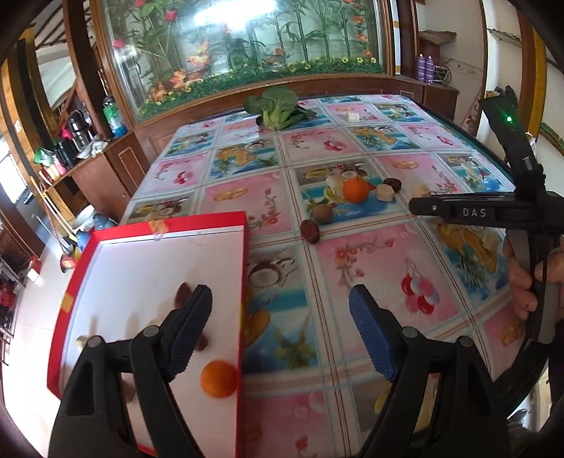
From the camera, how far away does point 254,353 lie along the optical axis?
16.2 centimetres

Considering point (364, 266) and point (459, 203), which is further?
point (364, 266)

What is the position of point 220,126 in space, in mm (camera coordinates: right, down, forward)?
(-163, -295, 538)

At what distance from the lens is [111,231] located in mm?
253

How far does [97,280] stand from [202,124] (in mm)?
542

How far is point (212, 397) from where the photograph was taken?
13.0cm

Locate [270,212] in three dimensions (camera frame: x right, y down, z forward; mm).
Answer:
(-12, -24, 274)

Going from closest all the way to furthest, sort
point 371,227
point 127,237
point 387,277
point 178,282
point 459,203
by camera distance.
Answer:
point 459,203
point 387,277
point 178,282
point 371,227
point 127,237

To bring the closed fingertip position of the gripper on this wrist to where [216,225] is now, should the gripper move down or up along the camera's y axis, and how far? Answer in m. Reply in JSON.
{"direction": "up", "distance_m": 0.043}

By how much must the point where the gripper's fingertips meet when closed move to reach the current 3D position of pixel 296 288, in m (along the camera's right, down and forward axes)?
(0.016, 0.018, 0.069)

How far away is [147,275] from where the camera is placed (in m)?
0.221

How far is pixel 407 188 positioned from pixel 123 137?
4.945ft

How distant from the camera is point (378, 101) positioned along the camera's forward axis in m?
0.519

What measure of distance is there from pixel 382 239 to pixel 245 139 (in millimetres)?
365

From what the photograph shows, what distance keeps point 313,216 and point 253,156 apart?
202 mm

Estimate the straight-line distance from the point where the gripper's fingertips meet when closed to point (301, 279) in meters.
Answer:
0.079

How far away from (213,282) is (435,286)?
0.740 ft

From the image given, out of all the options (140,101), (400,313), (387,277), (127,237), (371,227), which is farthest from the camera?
(140,101)

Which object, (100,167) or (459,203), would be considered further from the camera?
(100,167)

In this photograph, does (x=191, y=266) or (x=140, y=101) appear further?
(x=140, y=101)

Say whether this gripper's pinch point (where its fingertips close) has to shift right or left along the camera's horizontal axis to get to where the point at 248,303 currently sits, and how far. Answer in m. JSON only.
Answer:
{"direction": "left", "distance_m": 0.028}

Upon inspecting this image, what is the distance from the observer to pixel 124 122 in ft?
3.291

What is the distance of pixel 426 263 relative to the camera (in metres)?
0.188

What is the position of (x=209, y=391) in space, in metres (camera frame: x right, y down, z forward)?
(-0.049, 0.113, 0.117)

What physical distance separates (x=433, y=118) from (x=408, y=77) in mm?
1127

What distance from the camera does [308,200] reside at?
11.00 inches

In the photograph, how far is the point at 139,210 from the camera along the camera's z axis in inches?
12.56
